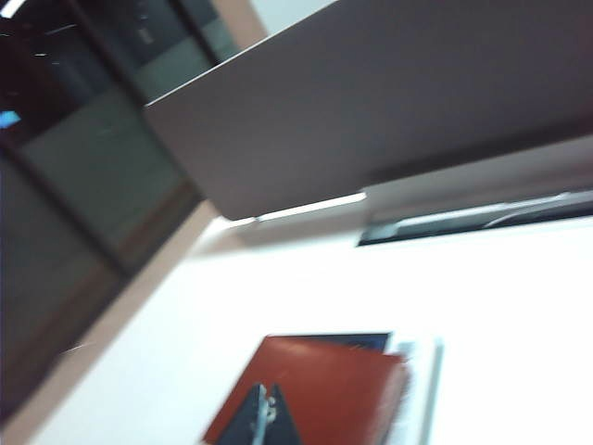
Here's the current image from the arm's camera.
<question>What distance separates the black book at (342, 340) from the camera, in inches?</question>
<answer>Approx. 21.1 inches.</answer>
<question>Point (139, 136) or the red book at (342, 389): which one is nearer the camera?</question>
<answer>The red book at (342, 389).</answer>
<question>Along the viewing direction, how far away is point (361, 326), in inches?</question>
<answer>Approx. 22.5 inches.</answer>
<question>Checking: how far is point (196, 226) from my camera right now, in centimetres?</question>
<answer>Approx. 326.1 centimetres.</answer>
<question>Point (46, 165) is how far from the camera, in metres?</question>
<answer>Approx. 2.705 metres.</answer>
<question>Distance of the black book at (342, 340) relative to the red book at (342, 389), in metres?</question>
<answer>Approx. 0.093 metres.</answer>
